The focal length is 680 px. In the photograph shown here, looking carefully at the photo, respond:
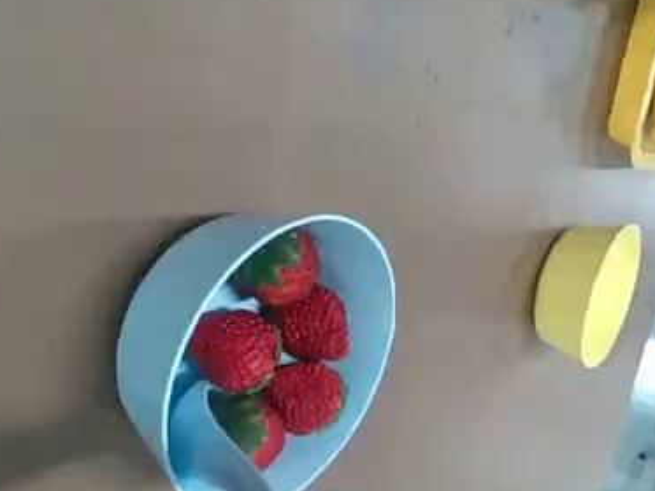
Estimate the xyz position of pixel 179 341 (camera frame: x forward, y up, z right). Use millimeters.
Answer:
(198, -28, -44)

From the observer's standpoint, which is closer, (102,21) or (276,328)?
(102,21)

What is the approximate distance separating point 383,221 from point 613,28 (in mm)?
293

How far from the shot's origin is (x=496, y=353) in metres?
0.51

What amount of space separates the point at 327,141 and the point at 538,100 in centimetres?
21.4

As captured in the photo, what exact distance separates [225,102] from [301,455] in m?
0.14

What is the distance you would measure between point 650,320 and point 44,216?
2.757 ft

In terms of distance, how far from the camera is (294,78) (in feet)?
0.92

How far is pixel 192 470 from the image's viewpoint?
208mm

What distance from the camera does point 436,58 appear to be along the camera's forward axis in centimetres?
35.6

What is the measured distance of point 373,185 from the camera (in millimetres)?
338

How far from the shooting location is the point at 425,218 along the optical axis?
385 millimetres

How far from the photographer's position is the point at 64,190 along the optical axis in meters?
0.21

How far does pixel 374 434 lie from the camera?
15.73 inches

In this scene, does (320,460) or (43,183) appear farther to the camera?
(320,460)

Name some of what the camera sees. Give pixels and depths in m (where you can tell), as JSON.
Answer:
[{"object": "spoon", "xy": [222, 455]}, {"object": "strawberries", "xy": [236, 351], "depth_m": 0.245}]

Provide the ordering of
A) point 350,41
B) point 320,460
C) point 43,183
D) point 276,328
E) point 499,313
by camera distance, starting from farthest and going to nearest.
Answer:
point 499,313, point 350,41, point 320,460, point 276,328, point 43,183

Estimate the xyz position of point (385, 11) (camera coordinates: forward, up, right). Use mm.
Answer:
(316, 104, 26)
